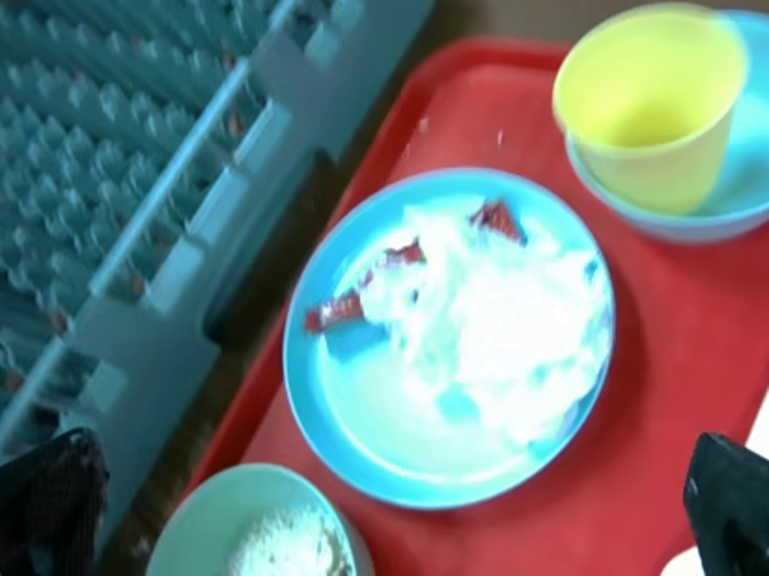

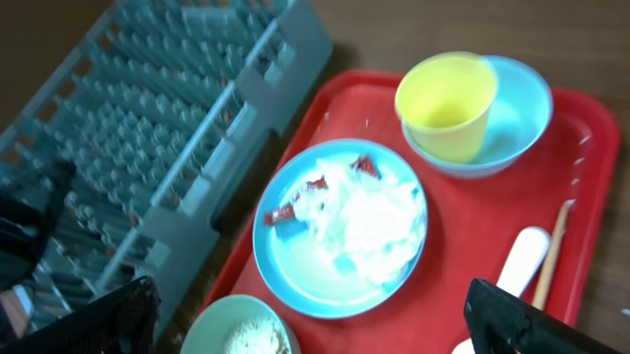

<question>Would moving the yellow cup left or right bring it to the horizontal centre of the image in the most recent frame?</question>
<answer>left</answer>
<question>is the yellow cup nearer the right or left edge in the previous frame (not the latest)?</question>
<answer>right</answer>
